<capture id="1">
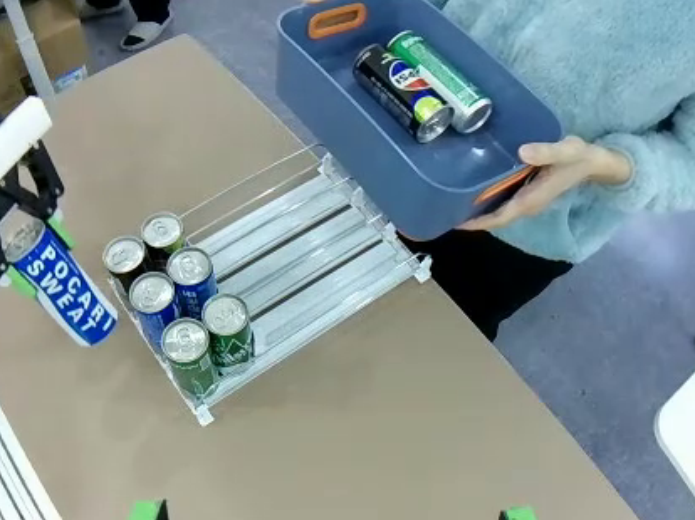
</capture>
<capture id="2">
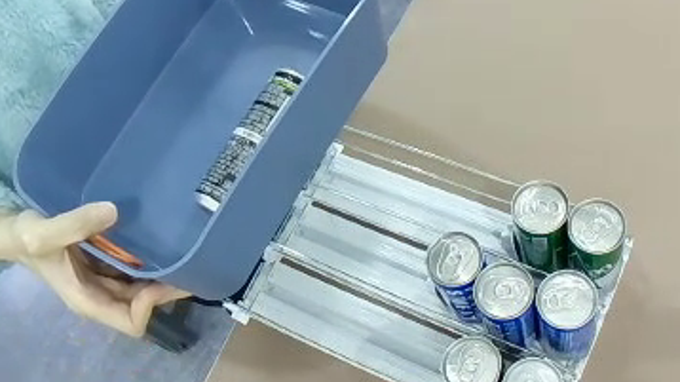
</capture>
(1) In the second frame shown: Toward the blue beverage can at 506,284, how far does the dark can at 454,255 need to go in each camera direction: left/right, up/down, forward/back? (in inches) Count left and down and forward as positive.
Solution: -1.7, +0.9, -0.8
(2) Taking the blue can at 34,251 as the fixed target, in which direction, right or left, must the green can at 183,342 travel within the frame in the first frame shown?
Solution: left
